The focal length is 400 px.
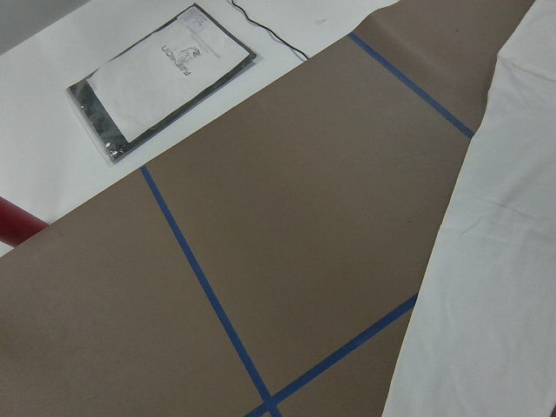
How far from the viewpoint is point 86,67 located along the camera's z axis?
37.11 inches

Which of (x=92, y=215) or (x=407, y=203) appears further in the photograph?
(x=92, y=215)

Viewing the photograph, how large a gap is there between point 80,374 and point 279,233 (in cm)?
30.9

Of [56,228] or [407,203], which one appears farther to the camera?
[56,228]

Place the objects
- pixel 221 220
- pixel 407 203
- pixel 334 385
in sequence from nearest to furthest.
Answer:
pixel 334 385
pixel 407 203
pixel 221 220

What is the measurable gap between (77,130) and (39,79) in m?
0.230

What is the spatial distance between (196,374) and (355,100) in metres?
0.437

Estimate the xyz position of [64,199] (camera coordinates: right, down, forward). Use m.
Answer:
(-0.415, -0.022, 0.784)

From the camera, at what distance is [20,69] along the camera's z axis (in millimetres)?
997

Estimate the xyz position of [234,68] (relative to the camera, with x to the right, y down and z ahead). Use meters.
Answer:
(-0.091, -0.295, 0.834)

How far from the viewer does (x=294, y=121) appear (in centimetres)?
61.4

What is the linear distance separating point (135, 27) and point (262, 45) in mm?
347

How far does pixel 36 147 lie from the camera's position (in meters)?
0.864

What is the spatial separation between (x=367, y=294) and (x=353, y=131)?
237mm

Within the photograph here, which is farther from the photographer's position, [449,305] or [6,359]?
[6,359]

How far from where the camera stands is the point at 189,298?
1.719ft

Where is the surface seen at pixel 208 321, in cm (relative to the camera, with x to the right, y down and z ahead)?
(-8.8, 13.8, 50.6)

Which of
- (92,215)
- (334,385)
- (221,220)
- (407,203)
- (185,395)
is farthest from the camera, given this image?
(92,215)

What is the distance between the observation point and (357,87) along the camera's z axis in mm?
616

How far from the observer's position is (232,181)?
58.9 cm

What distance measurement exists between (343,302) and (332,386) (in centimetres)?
9.3

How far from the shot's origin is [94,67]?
0.937 meters

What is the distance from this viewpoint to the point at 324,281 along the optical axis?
49.6 centimetres
